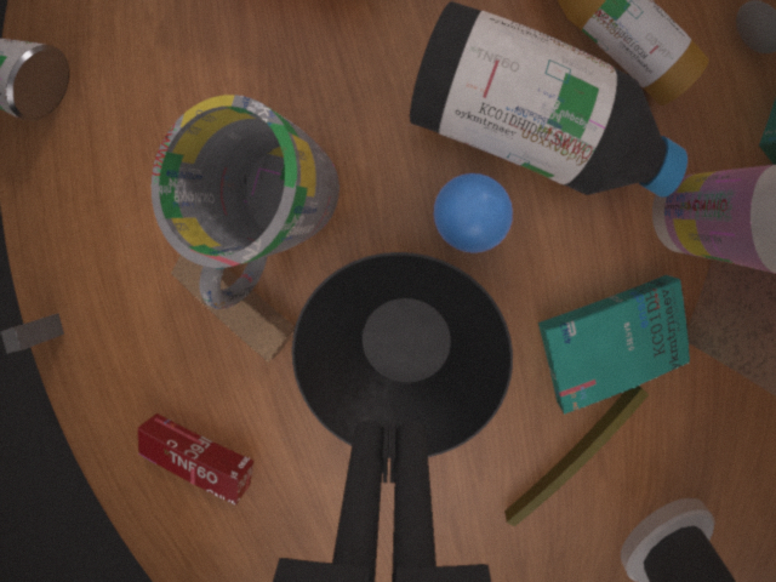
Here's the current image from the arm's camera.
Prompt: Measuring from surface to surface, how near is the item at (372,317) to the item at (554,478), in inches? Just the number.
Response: 3.4

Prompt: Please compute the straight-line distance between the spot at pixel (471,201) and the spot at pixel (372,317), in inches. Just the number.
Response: 3.6

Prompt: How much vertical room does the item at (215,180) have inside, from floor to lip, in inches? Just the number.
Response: 3.1

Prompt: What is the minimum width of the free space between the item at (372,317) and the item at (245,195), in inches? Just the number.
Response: 0.9

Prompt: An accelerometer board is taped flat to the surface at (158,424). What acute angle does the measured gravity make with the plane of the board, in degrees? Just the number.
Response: 0

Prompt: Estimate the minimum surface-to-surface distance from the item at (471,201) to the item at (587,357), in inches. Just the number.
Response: 2.2

